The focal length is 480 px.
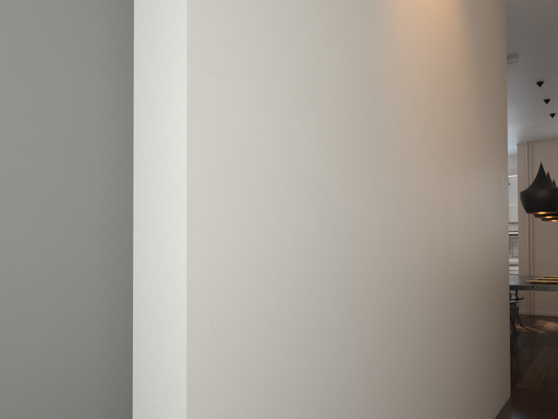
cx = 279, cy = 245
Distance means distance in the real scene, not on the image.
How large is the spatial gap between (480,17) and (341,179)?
2.05 meters

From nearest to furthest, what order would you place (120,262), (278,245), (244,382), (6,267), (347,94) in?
(244,382) < (278,245) < (347,94) < (6,267) < (120,262)

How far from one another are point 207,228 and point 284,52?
460mm

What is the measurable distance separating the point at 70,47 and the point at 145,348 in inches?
53.0

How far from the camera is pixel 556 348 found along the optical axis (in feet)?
16.4

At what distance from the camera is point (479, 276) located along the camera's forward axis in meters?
2.57

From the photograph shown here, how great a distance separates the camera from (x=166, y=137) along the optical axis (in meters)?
0.82

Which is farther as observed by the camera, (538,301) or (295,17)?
(538,301)

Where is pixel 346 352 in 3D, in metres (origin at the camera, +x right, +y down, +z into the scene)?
(0.18, 0.28, 1.27)

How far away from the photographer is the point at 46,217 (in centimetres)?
164

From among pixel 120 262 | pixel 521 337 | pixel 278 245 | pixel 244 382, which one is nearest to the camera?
pixel 244 382

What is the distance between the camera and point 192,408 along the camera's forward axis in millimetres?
799

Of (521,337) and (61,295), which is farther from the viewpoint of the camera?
(521,337)

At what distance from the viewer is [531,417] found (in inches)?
114

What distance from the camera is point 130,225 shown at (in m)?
1.93

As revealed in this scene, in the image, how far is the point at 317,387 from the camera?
1.14m

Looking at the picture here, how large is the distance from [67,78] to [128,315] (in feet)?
2.97

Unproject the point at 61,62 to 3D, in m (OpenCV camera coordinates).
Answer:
(-0.76, -0.64, 1.69)

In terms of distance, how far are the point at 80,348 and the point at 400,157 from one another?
131 cm

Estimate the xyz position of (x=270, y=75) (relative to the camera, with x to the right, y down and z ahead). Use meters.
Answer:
(-0.02, -0.35, 1.00)

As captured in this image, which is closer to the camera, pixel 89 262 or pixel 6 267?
pixel 6 267

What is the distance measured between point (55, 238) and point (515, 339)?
5.32 meters

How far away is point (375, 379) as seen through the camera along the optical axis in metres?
1.42
